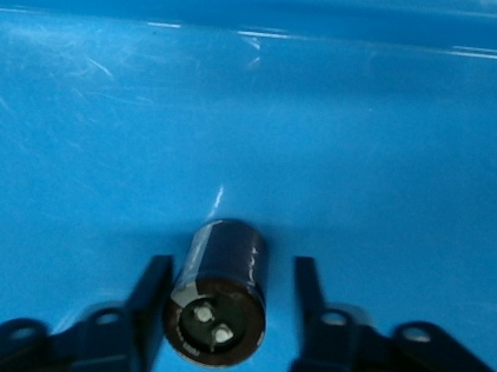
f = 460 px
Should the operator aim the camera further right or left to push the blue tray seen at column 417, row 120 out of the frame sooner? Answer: left
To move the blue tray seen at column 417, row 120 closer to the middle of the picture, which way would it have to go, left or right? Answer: left
